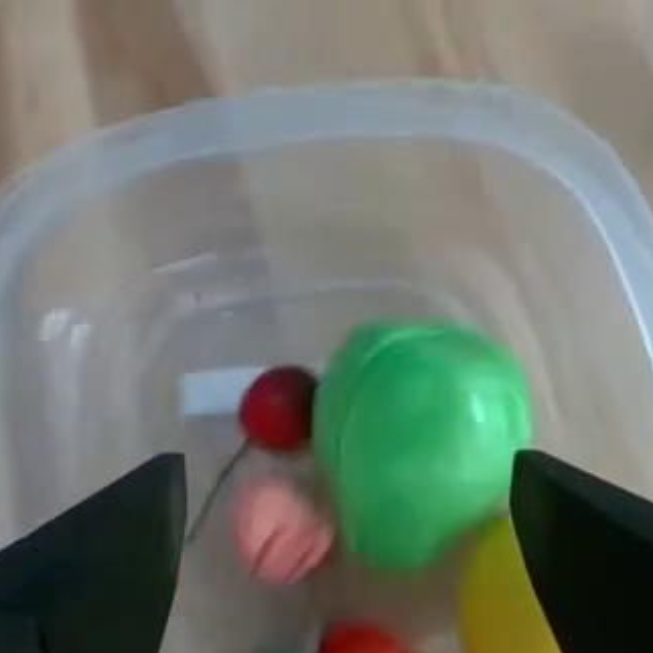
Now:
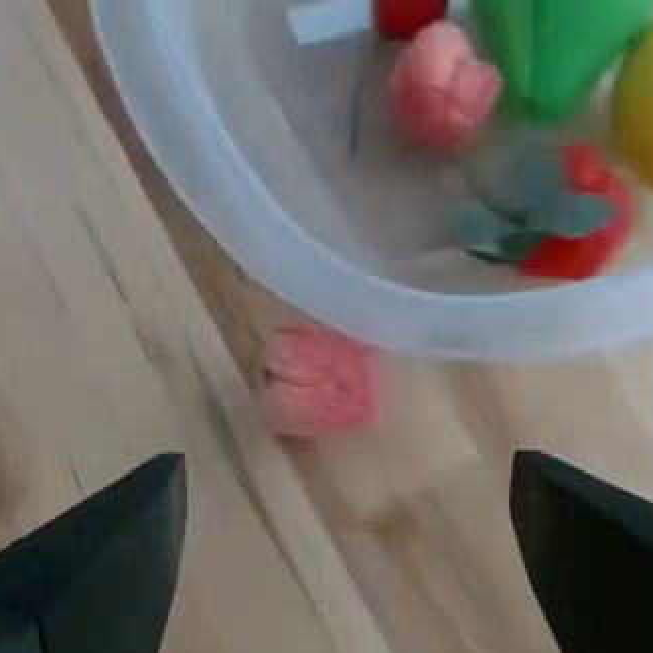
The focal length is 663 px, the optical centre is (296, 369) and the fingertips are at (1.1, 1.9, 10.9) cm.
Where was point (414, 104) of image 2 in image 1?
[238, 546]
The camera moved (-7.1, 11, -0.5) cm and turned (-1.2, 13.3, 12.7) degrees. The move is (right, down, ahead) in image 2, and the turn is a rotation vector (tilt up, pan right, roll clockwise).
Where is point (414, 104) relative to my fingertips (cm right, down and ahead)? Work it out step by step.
Same point in image 1: (238, 546)
Lens distortion: small
Without the rotation = (238, 546) rotated by (1.2, -13.3, -12.7) degrees = (120, 564)
Shift in y = 564 - 104 = 460 px
Pixels from centre = 564 - 369 = 195 px
Depth = (focal length · move down - pixels from centre · move ahead) / shift = (663 · 11 - 195 · (-0.5)) / 460 = (7293 - (-97.5)) / 460 = 7390.5 / 460 = 16.1 cm
Right of the camera = (x - centre x) · depth / focal length = (414 - 296) · 16.1 / 663 = 2.9 cm
Down from the camera = (y - centre y) · depth / focal length = (104 - 369) · 16.1 / 663 = -6.4 cm
From the fingertips = (right, down, depth) - fingertips = (2.9, -6.4, 16.1) - (1.1, 1.9, 10.9) = (1.8, -8.3, 5.2) cm
Between the fingers? no
